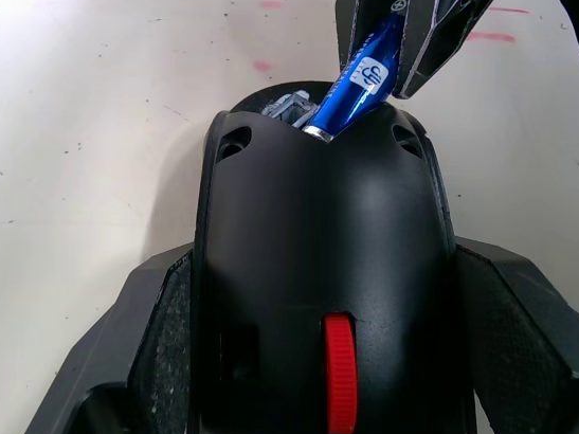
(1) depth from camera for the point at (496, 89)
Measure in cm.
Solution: 15 cm.
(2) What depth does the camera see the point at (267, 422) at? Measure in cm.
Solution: About 7 cm from the camera.
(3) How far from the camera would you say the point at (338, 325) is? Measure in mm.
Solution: It's about 75 mm away.
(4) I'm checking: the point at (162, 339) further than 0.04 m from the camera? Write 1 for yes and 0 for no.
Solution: 1
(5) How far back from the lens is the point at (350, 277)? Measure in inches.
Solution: Its depth is about 3 in.
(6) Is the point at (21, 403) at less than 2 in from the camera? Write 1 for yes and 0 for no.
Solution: 0
